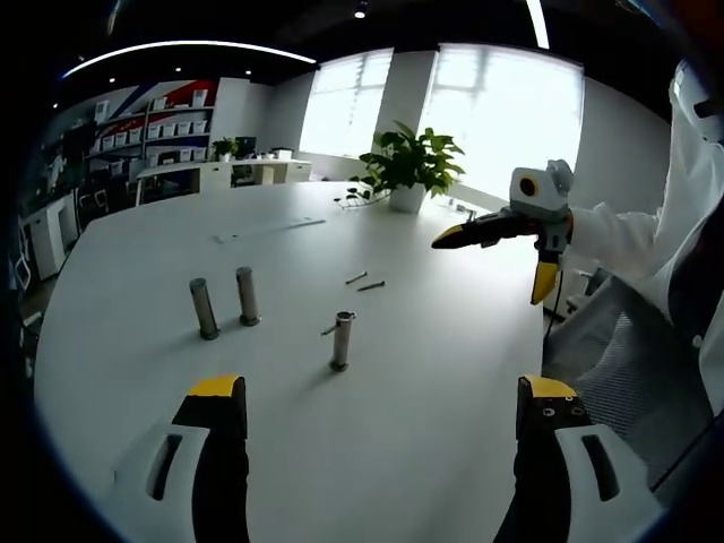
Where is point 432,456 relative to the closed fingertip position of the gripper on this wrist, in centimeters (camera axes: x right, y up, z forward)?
(4.2, -8.9, 3.6)

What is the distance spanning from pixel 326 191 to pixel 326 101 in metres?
3.389

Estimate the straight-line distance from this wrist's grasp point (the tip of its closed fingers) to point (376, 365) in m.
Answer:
0.123

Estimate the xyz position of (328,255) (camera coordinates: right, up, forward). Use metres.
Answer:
(-0.090, 0.040, 0.444)

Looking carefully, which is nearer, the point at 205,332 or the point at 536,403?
the point at 536,403

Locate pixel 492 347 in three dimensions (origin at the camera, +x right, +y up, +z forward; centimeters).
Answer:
(15.7, -9.7, 28.8)

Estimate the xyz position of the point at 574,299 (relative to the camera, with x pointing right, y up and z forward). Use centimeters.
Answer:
(143.8, -16.6, 130.0)

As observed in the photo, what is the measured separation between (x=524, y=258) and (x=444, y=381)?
2.328ft

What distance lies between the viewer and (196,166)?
1955mm

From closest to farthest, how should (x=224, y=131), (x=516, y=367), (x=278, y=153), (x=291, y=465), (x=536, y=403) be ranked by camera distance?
(x=536, y=403), (x=291, y=465), (x=516, y=367), (x=278, y=153), (x=224, y=131)

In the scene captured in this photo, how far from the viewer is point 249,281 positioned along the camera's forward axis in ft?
0.734

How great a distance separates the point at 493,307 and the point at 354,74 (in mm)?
3998

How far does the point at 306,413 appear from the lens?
6.69 inches

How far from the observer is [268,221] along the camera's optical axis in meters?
0.554

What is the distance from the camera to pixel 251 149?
297.3cm

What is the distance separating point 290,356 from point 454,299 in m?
0.277

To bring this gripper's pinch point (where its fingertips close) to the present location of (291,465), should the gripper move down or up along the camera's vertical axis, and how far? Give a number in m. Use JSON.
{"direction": "down", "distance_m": 0.079}

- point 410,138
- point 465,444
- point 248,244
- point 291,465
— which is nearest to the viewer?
point 291,465

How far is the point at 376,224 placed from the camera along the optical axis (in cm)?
68.2

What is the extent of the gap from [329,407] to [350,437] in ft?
0.107

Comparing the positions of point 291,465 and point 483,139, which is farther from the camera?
point 483,139

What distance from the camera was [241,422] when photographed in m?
0.068

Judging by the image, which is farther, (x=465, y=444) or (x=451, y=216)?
(x=451, y=216)

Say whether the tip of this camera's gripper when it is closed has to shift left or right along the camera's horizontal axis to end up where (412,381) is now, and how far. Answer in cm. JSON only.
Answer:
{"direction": "right", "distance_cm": 3.2}

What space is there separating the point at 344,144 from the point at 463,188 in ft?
6.532

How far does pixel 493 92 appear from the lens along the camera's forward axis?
5.753ft

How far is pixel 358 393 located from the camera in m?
0.200
